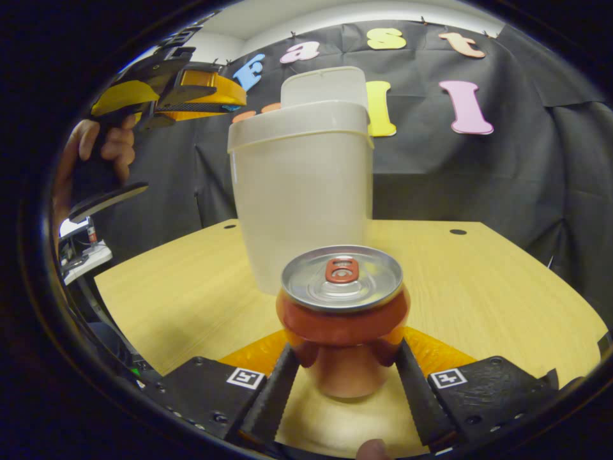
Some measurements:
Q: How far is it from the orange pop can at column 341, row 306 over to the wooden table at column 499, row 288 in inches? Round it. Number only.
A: 13
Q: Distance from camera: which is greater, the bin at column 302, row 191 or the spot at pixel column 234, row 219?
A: spot at pixel column 234, row 219
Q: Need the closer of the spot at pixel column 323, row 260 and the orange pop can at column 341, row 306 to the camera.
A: orange pop can at column 341, row 306
